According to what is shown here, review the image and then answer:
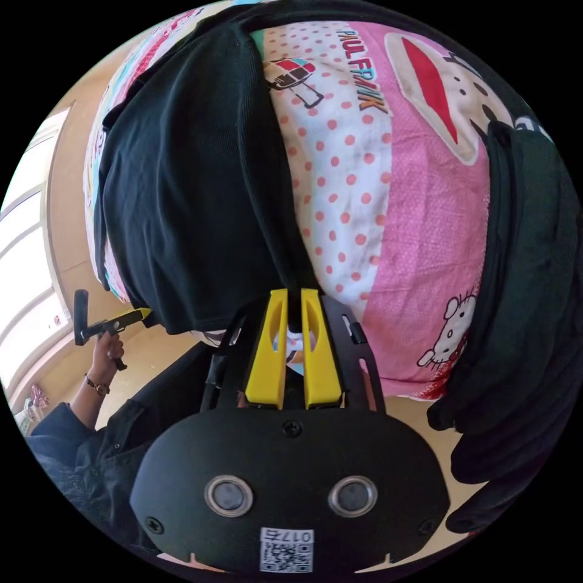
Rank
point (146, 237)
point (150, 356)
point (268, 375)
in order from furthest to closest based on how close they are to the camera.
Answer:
point (150, 356)
point (146, 237)
point (268, 375)

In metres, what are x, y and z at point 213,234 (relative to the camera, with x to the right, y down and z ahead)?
(-0.071, -0.058, 0.144)

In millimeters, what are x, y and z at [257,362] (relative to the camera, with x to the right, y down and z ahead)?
(-15, 29, 72)

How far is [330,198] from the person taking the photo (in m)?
0.105

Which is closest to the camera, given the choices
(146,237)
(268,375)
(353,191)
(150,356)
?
(268,375)

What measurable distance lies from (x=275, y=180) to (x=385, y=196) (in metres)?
0.077

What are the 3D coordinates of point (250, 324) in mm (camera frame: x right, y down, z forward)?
(-21, 15, 90)

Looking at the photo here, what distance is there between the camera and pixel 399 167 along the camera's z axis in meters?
0.075

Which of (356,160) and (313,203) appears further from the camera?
(313,203)

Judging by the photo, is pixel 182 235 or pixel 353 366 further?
pixel 182 235

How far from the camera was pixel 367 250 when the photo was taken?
10.7cm

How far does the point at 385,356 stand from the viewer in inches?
4.99

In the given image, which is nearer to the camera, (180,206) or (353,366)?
(353,366)

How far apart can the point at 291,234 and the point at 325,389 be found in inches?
4.16

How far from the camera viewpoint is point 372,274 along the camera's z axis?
0.111 metres

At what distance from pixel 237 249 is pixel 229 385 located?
11.7cm

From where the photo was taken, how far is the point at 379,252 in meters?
0.104

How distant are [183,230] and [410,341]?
0.756 feet

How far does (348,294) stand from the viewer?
0.124m

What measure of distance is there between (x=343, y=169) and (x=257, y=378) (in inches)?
5.15

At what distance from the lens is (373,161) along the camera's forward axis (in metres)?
0.081

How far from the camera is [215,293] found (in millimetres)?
172

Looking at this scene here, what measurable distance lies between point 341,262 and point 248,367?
0.302ft
